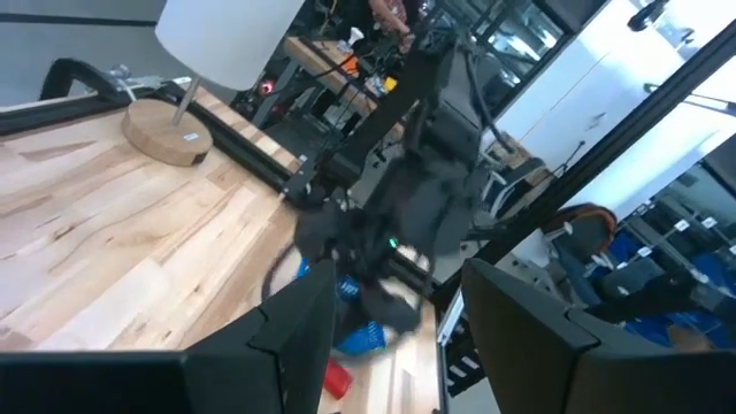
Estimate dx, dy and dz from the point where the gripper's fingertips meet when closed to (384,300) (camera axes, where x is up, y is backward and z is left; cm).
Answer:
(-6.1, -22.3, -0.3)

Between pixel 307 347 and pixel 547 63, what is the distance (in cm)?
454.4

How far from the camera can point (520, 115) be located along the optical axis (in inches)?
161.47

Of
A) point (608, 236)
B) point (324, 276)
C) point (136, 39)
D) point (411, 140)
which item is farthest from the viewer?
point (608, 236)

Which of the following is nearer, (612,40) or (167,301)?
(167,301)

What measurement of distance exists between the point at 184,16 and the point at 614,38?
174.44 inches

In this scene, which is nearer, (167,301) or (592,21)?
(167,301)

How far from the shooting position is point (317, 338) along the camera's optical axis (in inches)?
3.22

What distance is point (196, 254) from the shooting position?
1.723 feet

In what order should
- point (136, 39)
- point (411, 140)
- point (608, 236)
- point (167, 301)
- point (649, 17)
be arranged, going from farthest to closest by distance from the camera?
1. point (608, 236)
2. point (649, 17)
3. point (136, 39)
4. point (167, 301)
5. point (411, 140)

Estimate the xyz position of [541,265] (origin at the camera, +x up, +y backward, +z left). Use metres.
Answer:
(-0.680, -4.658, -2.144)

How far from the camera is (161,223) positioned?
52.6 centimetres

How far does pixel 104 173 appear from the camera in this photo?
52.4 cm

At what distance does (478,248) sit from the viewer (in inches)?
31.10

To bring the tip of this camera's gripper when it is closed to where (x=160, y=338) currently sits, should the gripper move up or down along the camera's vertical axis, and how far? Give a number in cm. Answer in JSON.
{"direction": "down", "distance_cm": 12.2}

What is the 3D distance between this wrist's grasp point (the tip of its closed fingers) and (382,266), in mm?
270

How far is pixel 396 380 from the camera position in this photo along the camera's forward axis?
23.54 inches

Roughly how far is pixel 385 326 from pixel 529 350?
27.1 cm

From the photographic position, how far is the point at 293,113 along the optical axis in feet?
9.690

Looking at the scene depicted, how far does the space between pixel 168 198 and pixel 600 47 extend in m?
4.432

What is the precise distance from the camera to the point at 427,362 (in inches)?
26.83

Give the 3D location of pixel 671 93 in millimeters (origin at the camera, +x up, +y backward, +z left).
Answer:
(198, -623, -508)

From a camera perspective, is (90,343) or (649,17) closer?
(90,343)

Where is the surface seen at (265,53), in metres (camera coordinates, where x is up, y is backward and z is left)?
(0.247, -0.582, 0.165)

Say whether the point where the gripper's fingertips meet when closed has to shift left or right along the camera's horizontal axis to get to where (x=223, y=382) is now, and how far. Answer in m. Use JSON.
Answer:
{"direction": "left", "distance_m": 0.026}

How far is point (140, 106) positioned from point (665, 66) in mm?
4660

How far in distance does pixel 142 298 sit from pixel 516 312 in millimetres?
468
